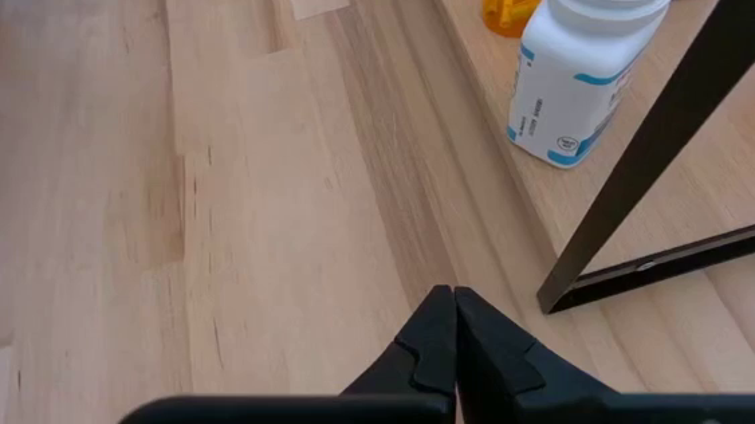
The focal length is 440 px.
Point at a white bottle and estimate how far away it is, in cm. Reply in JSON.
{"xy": [593, 26], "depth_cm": 13.4}
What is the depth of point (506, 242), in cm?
23.0
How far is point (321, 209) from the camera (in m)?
0.246
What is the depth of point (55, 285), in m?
0.239
